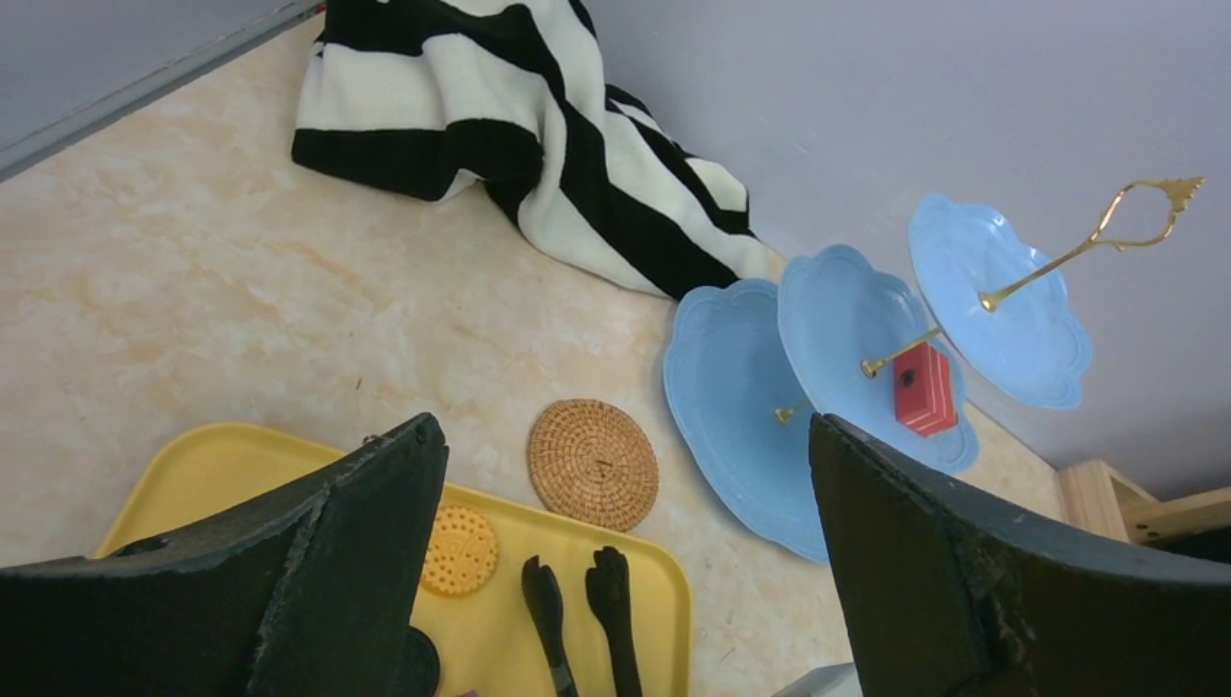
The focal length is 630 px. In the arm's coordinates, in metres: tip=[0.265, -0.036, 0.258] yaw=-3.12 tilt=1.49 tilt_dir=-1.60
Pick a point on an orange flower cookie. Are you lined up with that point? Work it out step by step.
Orange flower cookie: pixel (463, 552)
Where the gripper would land if lowered straight down: (391, 616)
Offset right in the picture ≈ 0.029 m
Offset up in the picture ≈ 0.033 m
Picture right, in the arm's axes = (cos(yaw), sin(yaw)) = (cos(-3.12), sin(-3.12)) = (-1.000, -0.022)
Picture up, in the arm's axes = (-sin(yaw), cos(yaw)) = (0.022, -1.000)
Move = offset right · picture right + offset up · picture up = 0.029 · (-1.000, -0.022) + 0.033 · (0.022, -1.000) = (-0.028, -0.034) m
Goal = tip + move = (0.265, -0.036) + (-0.028, -0.034) = (0.237, -0.070) m
Distance to move = √((-0.028)² + (-0.034)²) = 0.044 m
Lined up (within 0.02 m)? 0.044 ≥ 0.02, so no
